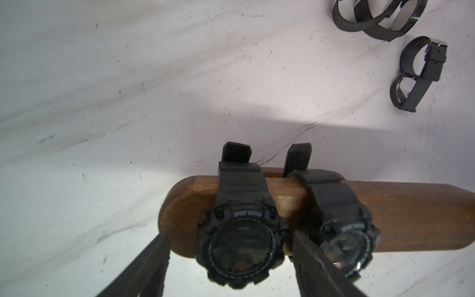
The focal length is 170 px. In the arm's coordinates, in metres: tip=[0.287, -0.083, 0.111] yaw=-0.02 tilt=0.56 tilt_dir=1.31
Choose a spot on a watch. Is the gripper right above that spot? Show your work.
Watch: pixel (241, 244)
Going straight down, the gripper lands at: (233, 240)
Gap right in the image ≈ 0.003 m
Gap up in the image ≈ 0.002 m
Image right, in the arm's axes = (cos(yaw), sin(yaw)) = (cos(-0.02), sin(-0.02)) = (1.000, -0.020)
Image up, in the arm's axes = (-sin(yaw), cos(yaw)) = (0.020, 1.000)
Move = gap right · image right + gap up · image up = 0.003 · (1.000, -0.020) + 0.002 · (0.020, 1.000) = (0.003, 0.002) m
New position = tip + move = (0.287, -0.083) + (0.003, 0.002) = (0.290, -0.081) m
Distance to move = √(0.003² + 0.002²) = 0.004 m
Lined up (within 0.02 m)? 0.004 < 0.02, so yes
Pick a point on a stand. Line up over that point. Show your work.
Stand: pixel (411, 218)
Going straight down, the gripper lands at: (233, 240)
Gap right in the image ≈ 0.133 m
Gap up in the image ≈ 0.002 m
Image right, in the arm's axes = (cos(yaw), sin(yaw)) = (cos(-0.02), sin(-0.02)) = (1.000, -0.020)
Image up, in the arm's axes = (-sin(yaw), cos(yaw)) = (0.020, 1.000)
Move = gap right · image right + gap up · image up = 0.133 · (1.000, -0.020) + 0.002 · (0.020, 1.000) = (0.133, -0.001) m
New position = tip + move = (0.287, -0.083) + (0.133, -0.001) = (0.420, -0.084) m
Distance to move = √(0.133² + (-0.001)²) = 0.133 m
Already lined up (within 0.02 m)? 0.133 ≥ 0.02, so no
